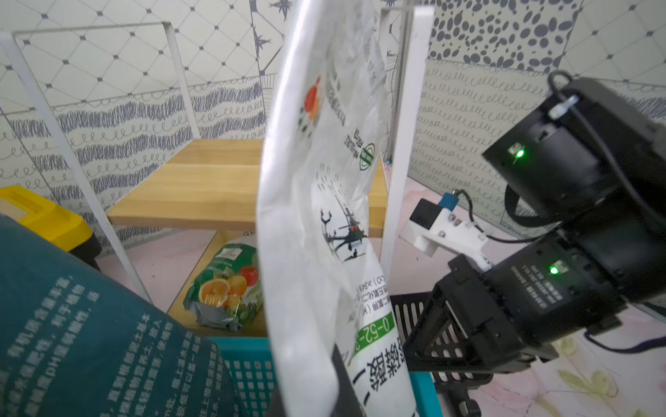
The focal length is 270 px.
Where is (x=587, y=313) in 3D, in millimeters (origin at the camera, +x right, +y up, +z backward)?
(154, -60, -178)

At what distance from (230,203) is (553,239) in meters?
0.27

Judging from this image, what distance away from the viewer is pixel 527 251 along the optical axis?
20.3 centimetres

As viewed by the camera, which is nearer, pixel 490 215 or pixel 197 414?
pixel 197 414

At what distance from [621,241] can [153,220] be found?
35.5cm

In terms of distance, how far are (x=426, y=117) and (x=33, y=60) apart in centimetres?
79.5

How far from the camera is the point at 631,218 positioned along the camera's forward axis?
17.2 cm

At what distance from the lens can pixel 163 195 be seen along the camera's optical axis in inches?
11.20

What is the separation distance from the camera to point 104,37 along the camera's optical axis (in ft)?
1.31

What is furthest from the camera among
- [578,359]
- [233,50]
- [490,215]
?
[490,215]

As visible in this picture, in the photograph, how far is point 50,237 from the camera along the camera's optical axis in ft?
1.01

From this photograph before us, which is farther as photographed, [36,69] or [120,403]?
[36,69]

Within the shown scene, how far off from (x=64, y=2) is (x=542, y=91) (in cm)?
78.4

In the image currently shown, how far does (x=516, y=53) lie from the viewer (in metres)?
0.53

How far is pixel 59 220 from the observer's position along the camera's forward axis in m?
0.32

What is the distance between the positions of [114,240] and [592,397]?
557 mm

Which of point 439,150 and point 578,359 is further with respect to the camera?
point 439,150

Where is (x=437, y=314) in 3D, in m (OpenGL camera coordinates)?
(0.086, -0.083, -0.234)

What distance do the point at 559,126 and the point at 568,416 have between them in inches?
12.57

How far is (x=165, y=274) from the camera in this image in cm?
47.3

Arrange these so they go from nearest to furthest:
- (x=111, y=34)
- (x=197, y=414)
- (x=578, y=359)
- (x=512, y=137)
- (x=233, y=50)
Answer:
(x=197, y=414)
(x=512, y=137)
(x=578, y=359)
(x=111, y=34)
(x=233, y=50)

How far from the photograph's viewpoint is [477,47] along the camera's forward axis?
583 millimetres

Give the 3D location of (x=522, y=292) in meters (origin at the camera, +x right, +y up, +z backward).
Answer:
(0.127, -0.053, -0.194)
